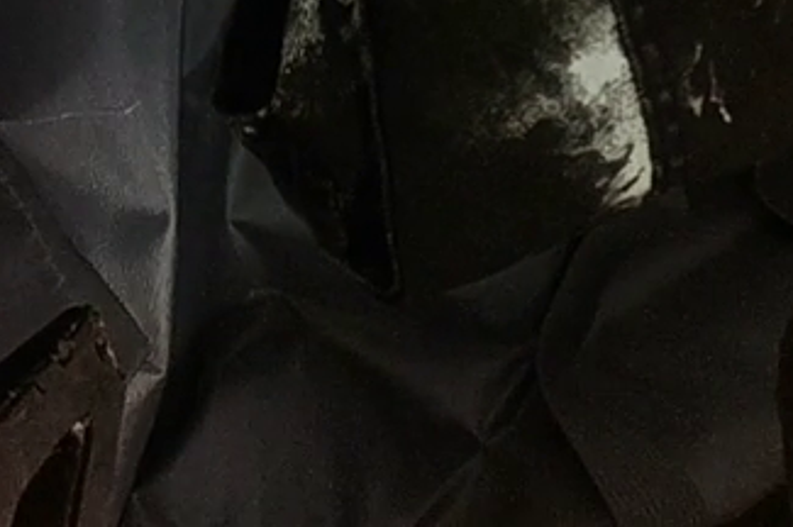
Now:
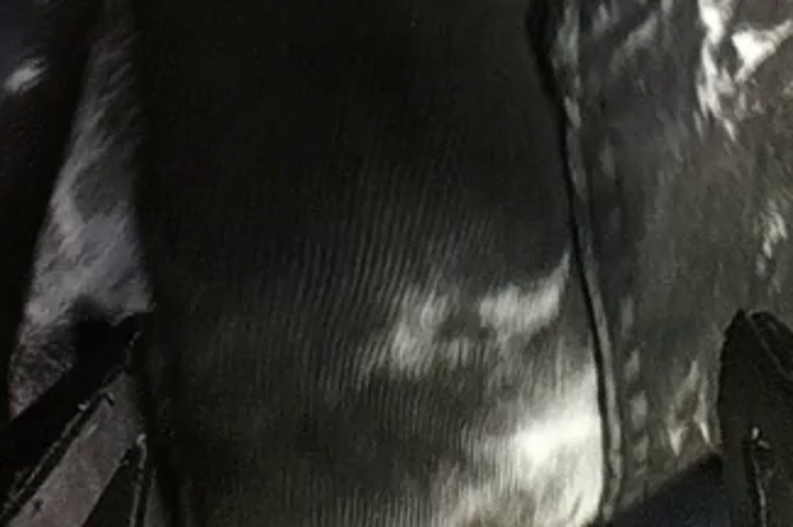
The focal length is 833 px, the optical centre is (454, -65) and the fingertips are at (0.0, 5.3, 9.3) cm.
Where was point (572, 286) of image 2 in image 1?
out of view
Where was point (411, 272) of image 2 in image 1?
out of view
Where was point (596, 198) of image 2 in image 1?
out of view
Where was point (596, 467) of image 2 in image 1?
[637, 114]
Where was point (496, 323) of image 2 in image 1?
out of view
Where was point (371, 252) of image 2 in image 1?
out of view
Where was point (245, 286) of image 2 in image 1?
out of view
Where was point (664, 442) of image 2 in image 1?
[687, 105]
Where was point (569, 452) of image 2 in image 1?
[613, 92]
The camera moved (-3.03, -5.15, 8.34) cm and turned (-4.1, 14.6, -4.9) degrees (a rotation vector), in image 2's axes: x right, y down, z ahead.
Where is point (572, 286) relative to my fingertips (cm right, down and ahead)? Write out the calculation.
In image 1: out of view, so can't triangulate
Estimated depth ~ 9.2 cm
Right of the camera ~ 1.4 cm
Down from the camera ~ 4.1 cm
From the fingertips = (right, down, depth) - fingertips = (1.4, 4.1, 9.2) - (0.0, 5.3, 9.3) = (1.4, -1.2, -0.1) cm
If I closed now, would that point be between the fingertips? maybe
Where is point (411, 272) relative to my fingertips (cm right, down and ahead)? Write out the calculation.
In image 1: out of view, so can't triangulate
Estimated depth ~ 7.9 cm
Right of the camera ~ -0.4 cm
Down from the camera ~ 3.4 cm
From the fingertips = (right, down, depth) - fingertips = (-0.4, 3.4, 7.9) - (0.0, 5.3, 9.3) = (-0.4, -1.9, -1.4) cm
If I closed now, would that point be between the fingertips? no
